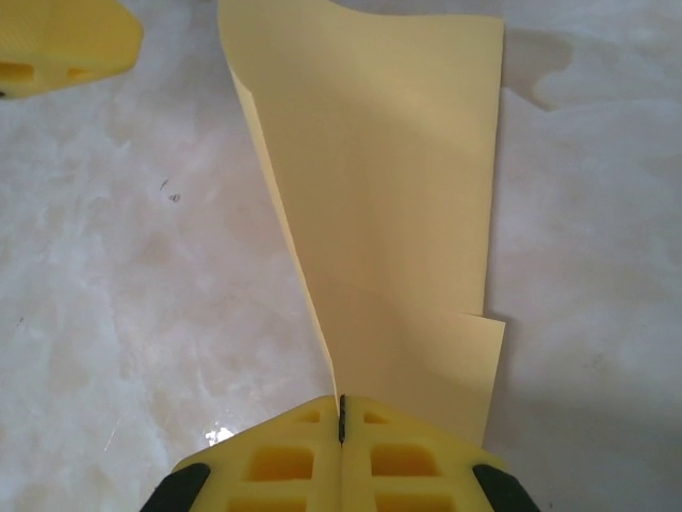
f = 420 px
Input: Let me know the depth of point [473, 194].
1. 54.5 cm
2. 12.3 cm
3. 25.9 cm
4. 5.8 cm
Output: 2
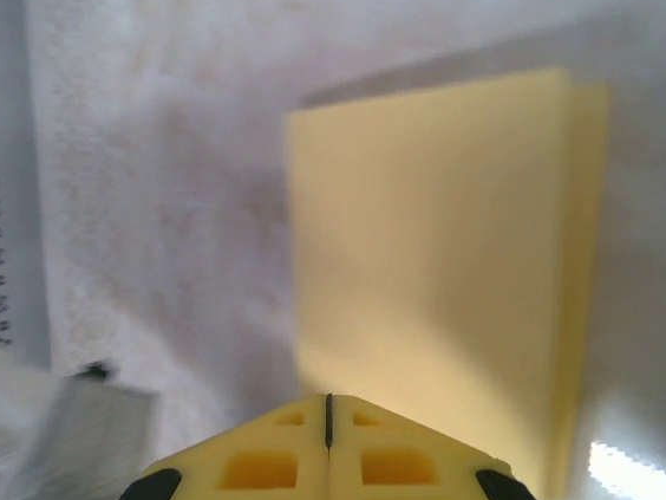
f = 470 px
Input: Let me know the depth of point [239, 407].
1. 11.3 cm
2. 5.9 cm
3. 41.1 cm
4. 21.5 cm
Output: 4
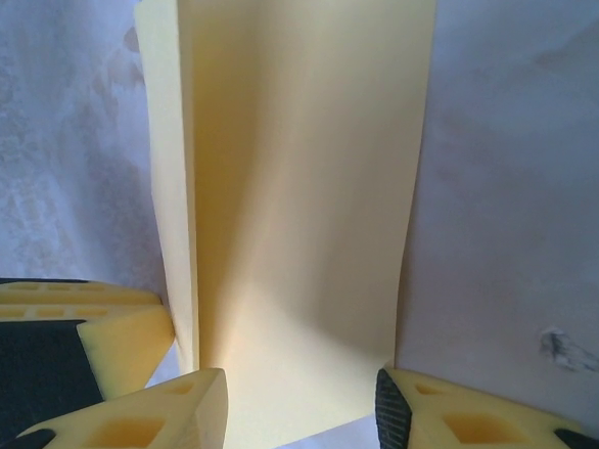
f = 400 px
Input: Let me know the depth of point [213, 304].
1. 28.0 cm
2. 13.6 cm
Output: 2
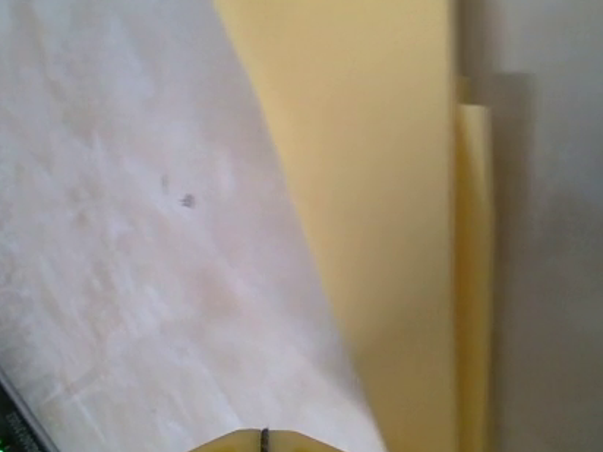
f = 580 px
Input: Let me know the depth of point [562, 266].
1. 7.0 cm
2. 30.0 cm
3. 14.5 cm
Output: 1
